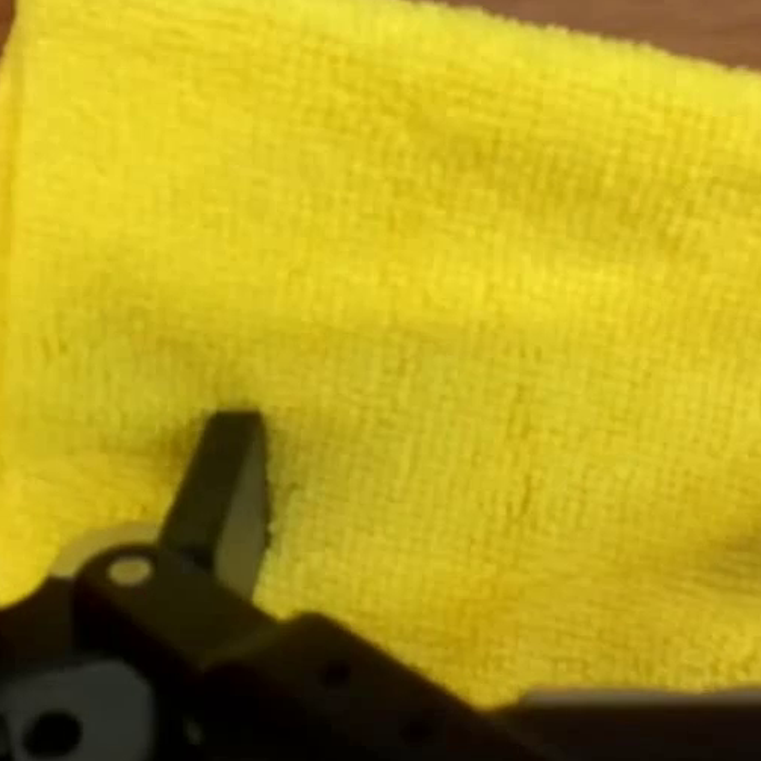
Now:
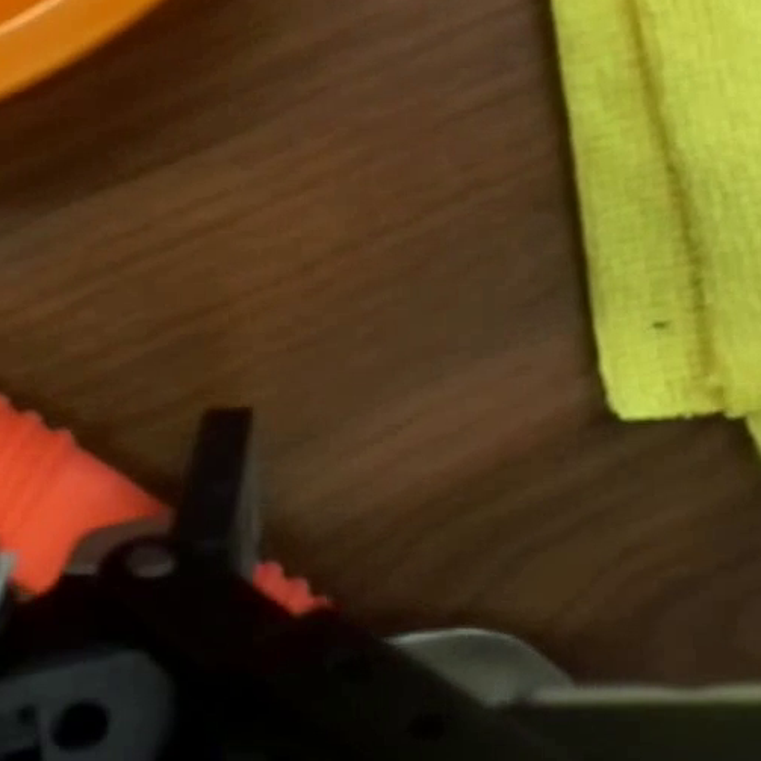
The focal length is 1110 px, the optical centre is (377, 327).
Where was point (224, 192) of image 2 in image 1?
out of view
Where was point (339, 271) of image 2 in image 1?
out of view
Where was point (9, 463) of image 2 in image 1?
out of view
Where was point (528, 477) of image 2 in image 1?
out of view
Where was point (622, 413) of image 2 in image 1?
out of view
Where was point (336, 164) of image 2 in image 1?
out of view
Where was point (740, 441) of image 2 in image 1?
out of view
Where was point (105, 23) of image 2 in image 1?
out of view
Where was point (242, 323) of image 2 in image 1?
out of view
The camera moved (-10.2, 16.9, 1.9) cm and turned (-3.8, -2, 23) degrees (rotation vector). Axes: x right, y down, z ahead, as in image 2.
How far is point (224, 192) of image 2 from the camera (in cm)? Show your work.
Same point in image 1: out of view, so can't triangulate
Depth ≈ 16.1 cm
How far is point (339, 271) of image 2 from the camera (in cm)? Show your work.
Same point in image 1: out of view, so can't triangulate
Depth ≈ 16.5 cm
